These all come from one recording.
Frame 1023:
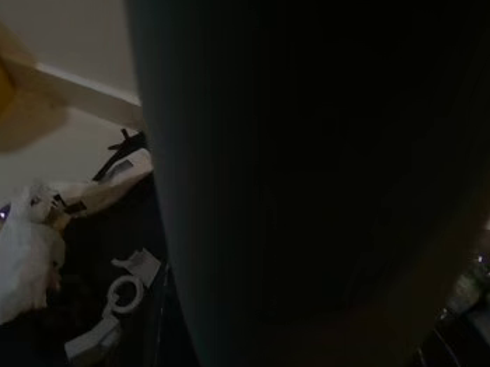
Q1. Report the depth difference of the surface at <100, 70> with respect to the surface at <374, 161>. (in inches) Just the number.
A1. 29.4

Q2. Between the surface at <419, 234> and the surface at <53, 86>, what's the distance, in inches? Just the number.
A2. 35.7

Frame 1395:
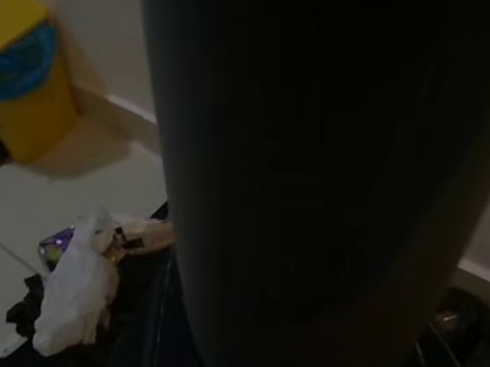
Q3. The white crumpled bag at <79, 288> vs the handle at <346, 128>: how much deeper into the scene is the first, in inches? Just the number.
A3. 22.0

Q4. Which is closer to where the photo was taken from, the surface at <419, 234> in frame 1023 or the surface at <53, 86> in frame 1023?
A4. surface at <419, 234> in frame 1023

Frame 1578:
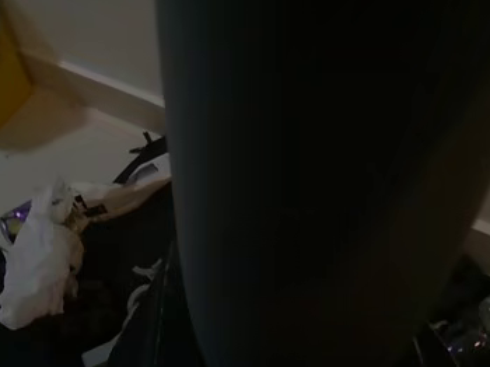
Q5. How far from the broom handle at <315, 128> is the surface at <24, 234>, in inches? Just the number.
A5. 24.7

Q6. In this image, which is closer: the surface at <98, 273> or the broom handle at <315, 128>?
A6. broom handle at <315, 128>

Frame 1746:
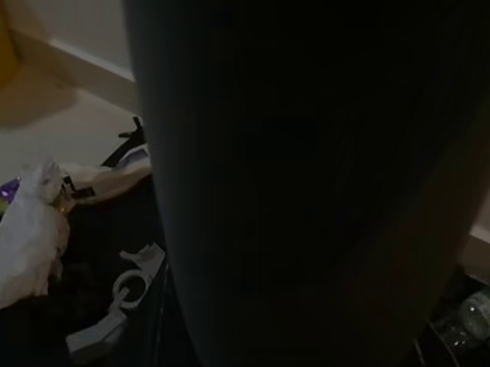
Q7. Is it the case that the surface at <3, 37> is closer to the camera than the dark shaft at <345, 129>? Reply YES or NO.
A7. NO

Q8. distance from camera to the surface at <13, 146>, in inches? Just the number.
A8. 31.5

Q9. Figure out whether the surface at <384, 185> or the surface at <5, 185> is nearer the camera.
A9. surface at <384, 185>

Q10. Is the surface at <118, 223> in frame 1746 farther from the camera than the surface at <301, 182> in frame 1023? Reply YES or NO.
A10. YES

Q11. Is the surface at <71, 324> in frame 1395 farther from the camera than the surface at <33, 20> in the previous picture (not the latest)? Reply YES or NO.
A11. NO

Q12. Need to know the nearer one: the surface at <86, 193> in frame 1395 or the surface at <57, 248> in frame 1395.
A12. surface at <57, 248> in frame 1395

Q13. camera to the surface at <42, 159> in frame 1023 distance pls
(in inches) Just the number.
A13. 33.4

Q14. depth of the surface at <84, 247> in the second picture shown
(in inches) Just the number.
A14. 25.4

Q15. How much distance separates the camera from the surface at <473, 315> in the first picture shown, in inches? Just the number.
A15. 23.4

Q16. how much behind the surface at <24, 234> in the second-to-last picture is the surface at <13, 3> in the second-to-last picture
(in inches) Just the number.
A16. 7.3

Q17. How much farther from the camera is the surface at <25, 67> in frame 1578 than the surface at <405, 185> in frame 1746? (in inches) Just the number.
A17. 33.1

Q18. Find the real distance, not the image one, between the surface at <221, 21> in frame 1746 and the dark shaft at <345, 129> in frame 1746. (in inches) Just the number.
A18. 0.5

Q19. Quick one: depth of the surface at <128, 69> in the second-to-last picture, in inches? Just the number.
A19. 29.9

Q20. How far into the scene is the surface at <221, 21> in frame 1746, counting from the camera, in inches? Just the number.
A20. 1.8

